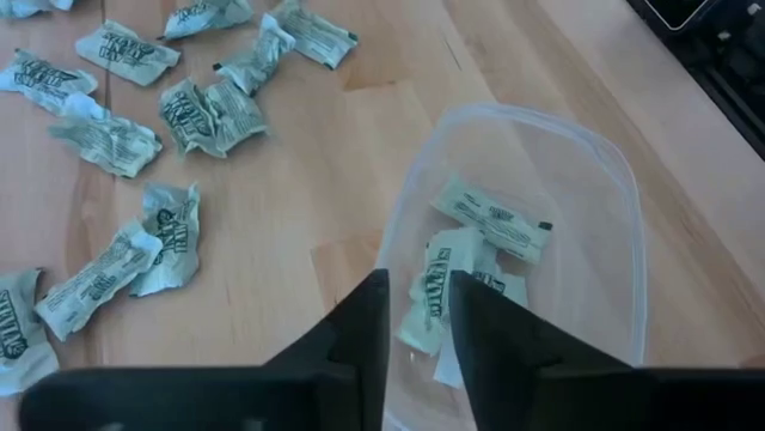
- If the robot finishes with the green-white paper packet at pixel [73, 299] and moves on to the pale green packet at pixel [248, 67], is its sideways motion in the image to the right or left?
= right
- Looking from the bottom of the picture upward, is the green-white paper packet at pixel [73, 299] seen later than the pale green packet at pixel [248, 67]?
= no
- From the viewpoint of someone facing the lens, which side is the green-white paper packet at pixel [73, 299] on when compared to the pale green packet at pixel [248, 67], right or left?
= right
